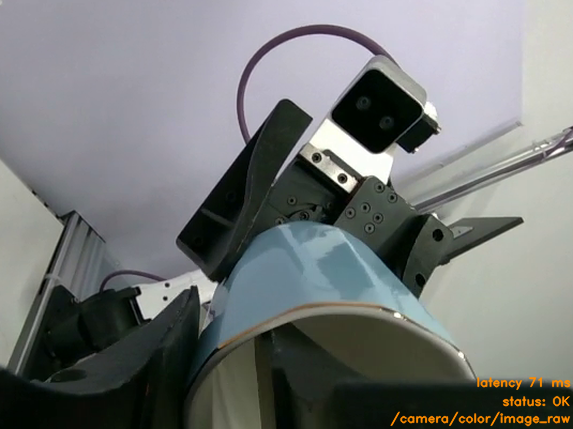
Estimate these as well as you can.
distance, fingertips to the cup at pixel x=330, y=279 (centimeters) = 5
